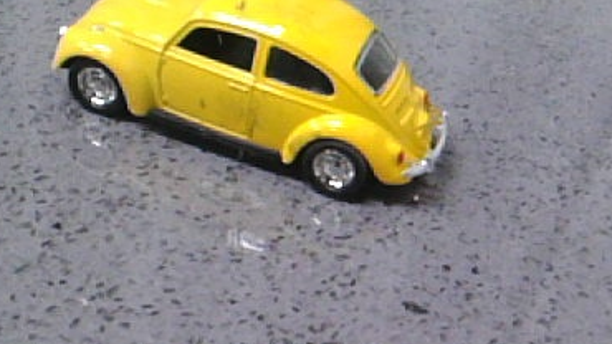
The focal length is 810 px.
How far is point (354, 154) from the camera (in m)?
0.208
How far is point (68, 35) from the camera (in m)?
0.219
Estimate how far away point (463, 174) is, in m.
0.240
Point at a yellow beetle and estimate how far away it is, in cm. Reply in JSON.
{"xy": [265, 60], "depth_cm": 20.5}
